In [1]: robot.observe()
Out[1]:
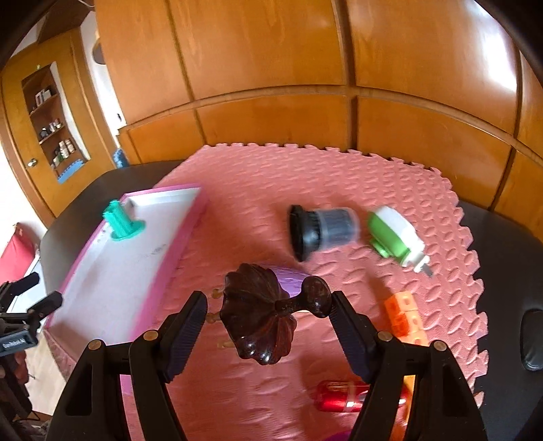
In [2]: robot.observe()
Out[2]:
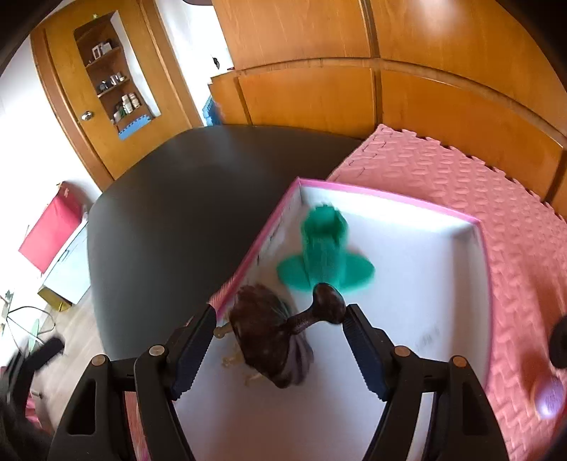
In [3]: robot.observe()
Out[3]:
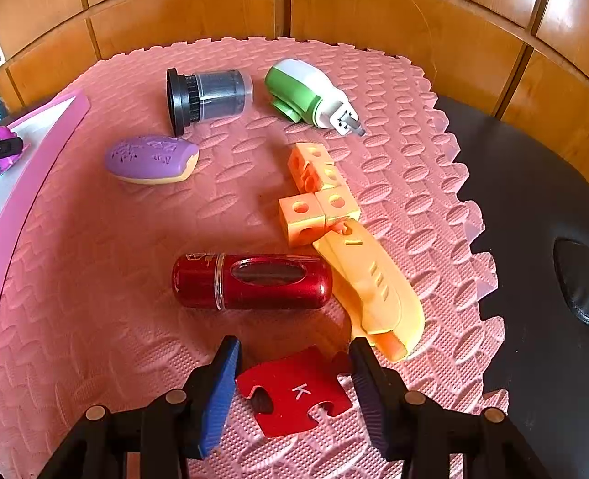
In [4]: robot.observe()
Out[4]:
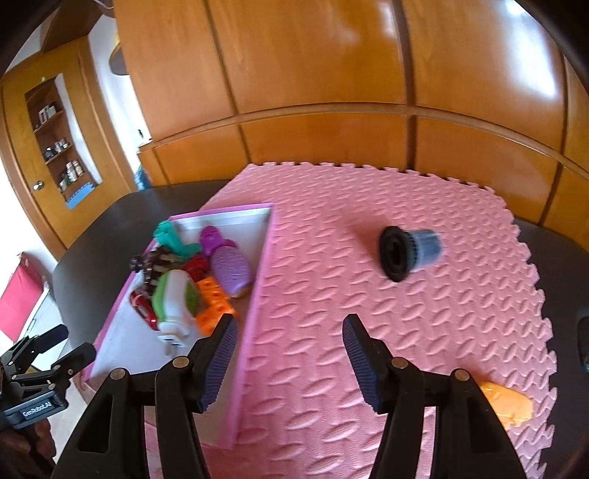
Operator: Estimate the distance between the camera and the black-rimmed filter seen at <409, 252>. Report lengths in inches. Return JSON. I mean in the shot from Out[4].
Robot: {"value_in": 7.5}
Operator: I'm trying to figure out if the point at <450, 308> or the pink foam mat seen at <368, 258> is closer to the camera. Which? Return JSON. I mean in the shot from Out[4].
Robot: {"value": "point at <450, 308>"}
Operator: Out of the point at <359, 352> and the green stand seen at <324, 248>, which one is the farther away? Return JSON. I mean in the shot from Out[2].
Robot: {"value": "green stand seen at <324, 248>"}
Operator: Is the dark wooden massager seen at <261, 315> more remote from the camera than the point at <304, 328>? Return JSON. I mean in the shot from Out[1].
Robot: {"value": false}
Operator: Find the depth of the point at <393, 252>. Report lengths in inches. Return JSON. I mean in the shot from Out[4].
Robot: {"value_in": 8.6}
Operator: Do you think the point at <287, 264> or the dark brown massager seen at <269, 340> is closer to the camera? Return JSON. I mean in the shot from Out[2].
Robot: {"value": "dark brown massager seen at <269, 340>"}
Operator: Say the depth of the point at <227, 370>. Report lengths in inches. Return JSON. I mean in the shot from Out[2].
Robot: {"value_in": 5.4}
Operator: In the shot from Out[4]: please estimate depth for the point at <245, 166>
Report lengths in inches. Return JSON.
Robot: {"value_in": 21.6}
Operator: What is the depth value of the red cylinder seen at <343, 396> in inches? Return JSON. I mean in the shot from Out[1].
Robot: {"value_in": 4.0}
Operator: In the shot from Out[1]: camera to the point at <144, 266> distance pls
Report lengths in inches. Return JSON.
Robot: {"value_in": 9.3}
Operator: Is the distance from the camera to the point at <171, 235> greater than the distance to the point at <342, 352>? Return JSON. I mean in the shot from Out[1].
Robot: {"value": true}
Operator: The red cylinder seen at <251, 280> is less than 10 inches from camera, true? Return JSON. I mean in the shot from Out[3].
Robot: {"value": true}
